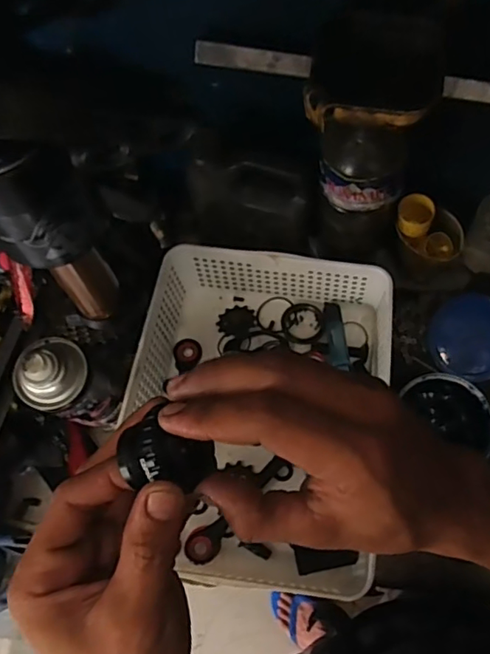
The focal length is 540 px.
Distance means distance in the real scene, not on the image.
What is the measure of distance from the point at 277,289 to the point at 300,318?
4.3 cm

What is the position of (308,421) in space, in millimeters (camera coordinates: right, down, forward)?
(26, 39, 216)

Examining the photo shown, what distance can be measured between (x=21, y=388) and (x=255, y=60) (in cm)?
33.7

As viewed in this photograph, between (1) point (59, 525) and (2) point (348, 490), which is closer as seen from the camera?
(2) point (348, 490)

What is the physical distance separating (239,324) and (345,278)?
5.22 inches

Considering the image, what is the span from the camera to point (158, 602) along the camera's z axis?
9.17 inches

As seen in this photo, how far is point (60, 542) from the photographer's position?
251 mm

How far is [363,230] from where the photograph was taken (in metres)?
0.558

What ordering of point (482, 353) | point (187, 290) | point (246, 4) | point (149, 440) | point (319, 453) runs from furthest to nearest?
point (187, 290) → point (482, 353) → point (246, 4) → point (149, 440) → point (319, 453)

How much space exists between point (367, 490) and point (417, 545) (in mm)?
55

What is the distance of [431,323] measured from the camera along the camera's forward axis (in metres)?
0.619

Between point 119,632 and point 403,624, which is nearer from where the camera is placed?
point 119,632

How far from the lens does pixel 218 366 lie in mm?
235

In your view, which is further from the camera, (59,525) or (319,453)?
(59,525)

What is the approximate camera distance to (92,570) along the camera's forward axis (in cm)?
26.2

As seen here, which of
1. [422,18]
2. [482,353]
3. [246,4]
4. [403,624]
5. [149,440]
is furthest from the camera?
[482,353]

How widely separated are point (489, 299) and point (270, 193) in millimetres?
283

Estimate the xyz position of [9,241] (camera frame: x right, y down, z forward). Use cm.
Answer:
(-11.5, -4.1, 28.4)

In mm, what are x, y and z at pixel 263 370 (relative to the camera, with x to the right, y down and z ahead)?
(9, 19, 225)

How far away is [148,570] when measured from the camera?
0.231m

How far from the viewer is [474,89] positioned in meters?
0.451

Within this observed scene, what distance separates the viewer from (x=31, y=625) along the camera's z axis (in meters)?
0.238

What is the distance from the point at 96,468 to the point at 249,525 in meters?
0.077
